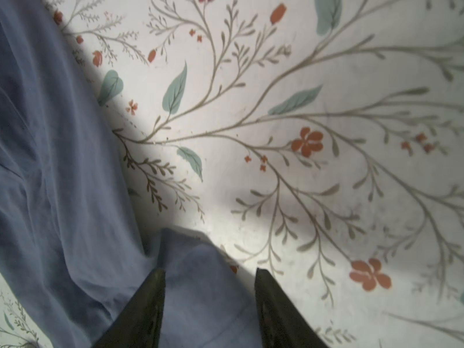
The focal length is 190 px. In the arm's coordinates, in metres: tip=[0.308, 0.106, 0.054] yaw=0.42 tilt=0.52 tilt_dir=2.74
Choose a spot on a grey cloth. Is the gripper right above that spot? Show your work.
Grey cloth: at (33, 149)
Where the gripper would land: (230, 241)
Gap right in the image ≈ -0.189 m
Gap up in the image ≈ 0.060 m
Image right, in the arm's axes = (cos(yaw), sin(yaw)) = (cos(0.42), sin(0.42)) = (0.913, 0.408)
Image up, in the arm's axes = (-sin(yaw), cos(yaw)) = (-0.408, 0.913)
Move = gap right · image right + gap up · image up = -0.189 · (0.913, 0.408) + 0.060 · (-0.408, 0.913) = (-0.197, -0.022) m
Goal = tip + move = (0.308, 0.106) + (-0.197, -0.022) = (0.111, 0.084) m
Length of the move = √((-0.197)² + (-0.022)²) = 0.198 m
Lined up (within 0.02 m)? 0.198 ≥ 0.02, so no
